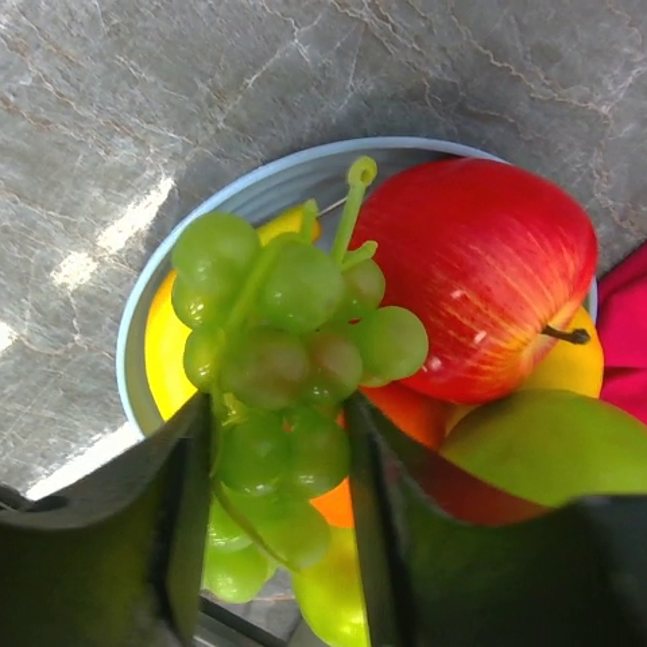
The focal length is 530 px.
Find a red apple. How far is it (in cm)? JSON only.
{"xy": [479, 290], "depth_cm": 13.9}
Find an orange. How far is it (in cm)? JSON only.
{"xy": [405, 411], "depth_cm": 18.6}
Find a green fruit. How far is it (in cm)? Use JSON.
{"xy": [560, 452], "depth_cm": 14.7}
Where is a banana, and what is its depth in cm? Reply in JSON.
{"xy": [162, 351], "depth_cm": 19.1}
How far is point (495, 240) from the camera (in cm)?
13.9
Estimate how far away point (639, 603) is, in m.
0.03
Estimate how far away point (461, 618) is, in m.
0.06
